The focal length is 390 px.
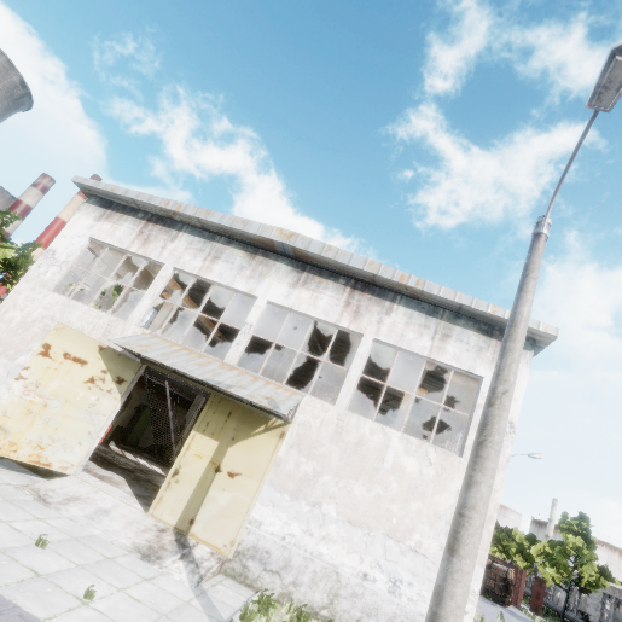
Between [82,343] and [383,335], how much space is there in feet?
31.3

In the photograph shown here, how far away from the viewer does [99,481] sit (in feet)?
42.8

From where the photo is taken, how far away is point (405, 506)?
10.7m

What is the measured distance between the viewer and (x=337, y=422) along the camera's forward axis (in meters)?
12.0

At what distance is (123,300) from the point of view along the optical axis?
68.1 feet

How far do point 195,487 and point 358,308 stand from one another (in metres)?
7.64

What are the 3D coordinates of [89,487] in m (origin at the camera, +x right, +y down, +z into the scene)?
(-6.59, 5.33, 11.98)

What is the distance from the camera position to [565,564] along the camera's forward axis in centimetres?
3335

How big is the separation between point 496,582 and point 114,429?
3166 centimetres

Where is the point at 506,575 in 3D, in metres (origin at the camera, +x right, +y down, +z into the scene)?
(16.02, 21.57, 29.94)

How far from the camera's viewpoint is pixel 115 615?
663 centimetres

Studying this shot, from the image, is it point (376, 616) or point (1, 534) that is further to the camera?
point (376, 616)

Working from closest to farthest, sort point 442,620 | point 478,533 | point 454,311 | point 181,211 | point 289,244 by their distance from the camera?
point 442,620 < point 478,533 < point 454,311 < point 289,244 < point 181,211

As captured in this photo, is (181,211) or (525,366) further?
(181,211)

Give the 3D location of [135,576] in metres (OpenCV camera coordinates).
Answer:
(-3.69, 5.66, 8.35)

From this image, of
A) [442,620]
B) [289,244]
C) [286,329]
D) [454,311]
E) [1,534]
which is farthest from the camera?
[286,329]

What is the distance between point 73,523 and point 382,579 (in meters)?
7.98

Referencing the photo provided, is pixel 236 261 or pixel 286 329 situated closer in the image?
pixel 236 261

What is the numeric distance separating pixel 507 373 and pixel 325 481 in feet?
24.1

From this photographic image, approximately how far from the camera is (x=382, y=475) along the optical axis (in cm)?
1112

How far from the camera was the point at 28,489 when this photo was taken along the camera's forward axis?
10659mm

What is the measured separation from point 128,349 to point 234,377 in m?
3.37

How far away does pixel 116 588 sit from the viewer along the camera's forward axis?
24.7 feet
